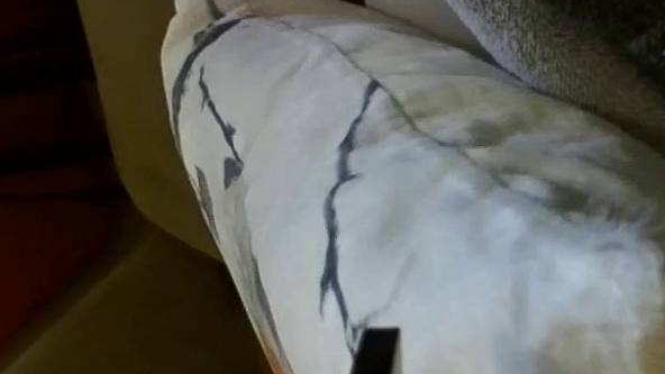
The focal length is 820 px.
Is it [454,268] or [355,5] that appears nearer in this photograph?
[454,268]

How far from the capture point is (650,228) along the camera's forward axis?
0.156m

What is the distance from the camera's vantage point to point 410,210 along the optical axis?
0.713 feet

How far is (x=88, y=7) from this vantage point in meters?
0.674

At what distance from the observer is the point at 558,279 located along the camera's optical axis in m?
0.146

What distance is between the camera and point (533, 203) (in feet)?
0.592

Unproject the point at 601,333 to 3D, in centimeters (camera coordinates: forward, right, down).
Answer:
(13.8, 4.7, 2.5)

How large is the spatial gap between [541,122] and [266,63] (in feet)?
0.510

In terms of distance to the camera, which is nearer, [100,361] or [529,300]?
[529,300]

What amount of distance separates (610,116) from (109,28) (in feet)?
1.556

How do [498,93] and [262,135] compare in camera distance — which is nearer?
[498,93]

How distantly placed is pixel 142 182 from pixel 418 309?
63.4cm

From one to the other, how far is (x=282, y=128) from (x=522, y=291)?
0.599 feet

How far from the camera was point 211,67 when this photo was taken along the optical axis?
41.0 cm

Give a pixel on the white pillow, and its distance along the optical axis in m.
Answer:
(502,260), 0.165 m

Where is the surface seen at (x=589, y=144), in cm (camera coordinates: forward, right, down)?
(22.3, 7.1, -1.2)

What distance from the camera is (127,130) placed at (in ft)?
2.453

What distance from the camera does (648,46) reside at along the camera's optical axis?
259 mm
